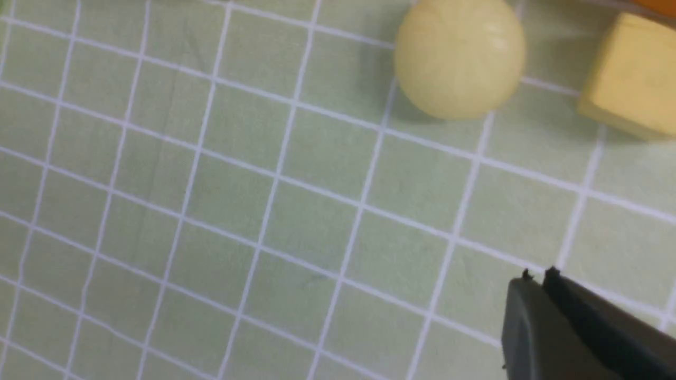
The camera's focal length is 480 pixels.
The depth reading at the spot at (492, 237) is 0.224 m.
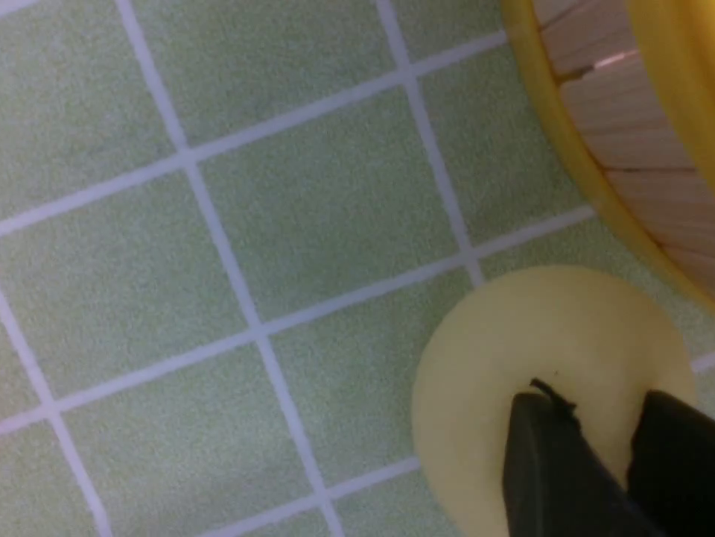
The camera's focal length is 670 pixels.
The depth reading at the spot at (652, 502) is 0.104 m.
